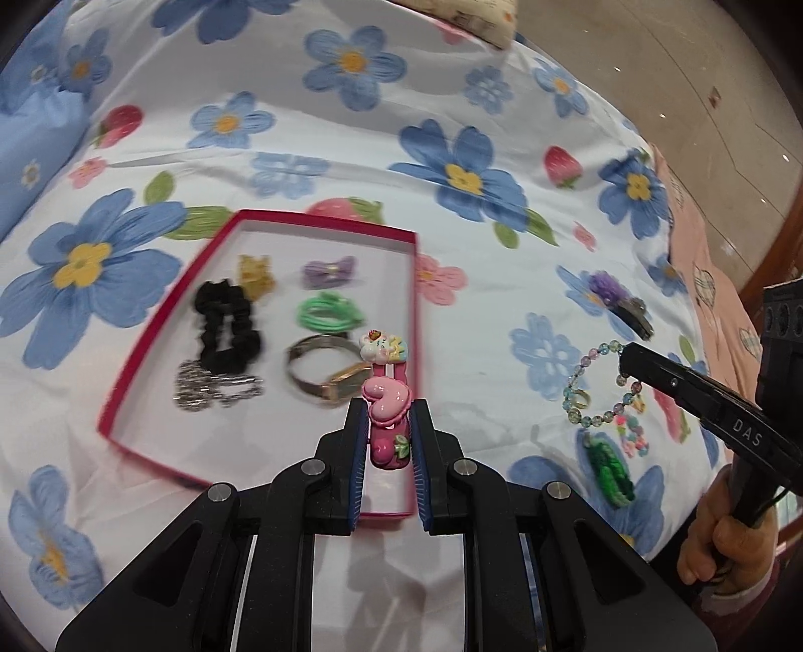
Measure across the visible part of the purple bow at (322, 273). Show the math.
Real span ≈ 5.1 cm
Endpoints: (302, 277), (355, 269)
Span in pixels = √((355 - 302)² + (277 - 269)²) = 54 px
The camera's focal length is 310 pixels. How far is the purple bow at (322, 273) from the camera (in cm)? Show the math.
Distance from the camera = focal length × real span / span in pixels = 310 × 5.1 / 54 = 29.3 cm
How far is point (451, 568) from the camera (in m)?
0.137
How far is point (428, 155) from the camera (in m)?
0.499
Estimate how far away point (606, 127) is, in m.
0.508
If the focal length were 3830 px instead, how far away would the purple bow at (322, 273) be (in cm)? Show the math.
Distance from the camera = focal length × real span / span in pixels = 3830 × 5.1 / 54 = 361.7 cm
